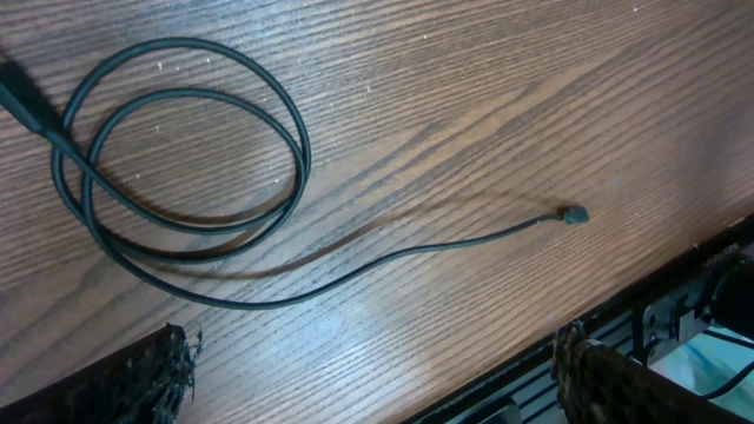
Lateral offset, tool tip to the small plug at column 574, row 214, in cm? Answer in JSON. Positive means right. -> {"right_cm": 14.4}
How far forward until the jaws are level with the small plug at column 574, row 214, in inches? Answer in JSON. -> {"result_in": 7.1}
